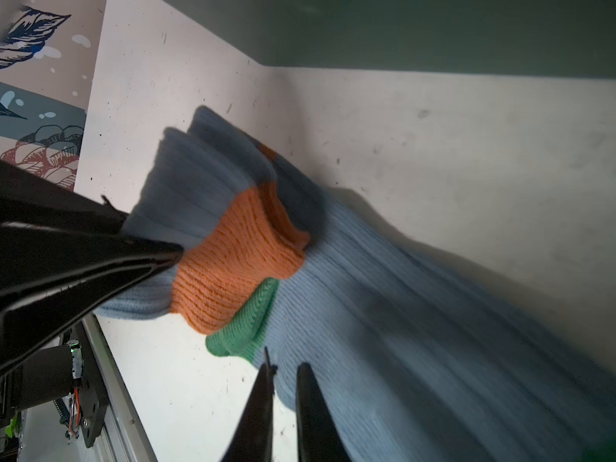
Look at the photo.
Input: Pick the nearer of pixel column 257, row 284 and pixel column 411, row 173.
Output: pixel column 411, row 173
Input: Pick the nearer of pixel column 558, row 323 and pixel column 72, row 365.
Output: pixel column 558, row 323
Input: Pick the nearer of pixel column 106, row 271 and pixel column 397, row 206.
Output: pixel column 106, row 271
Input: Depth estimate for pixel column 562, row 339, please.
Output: 8.5 cm
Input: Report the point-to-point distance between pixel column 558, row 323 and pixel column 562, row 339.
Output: 0.4 cm
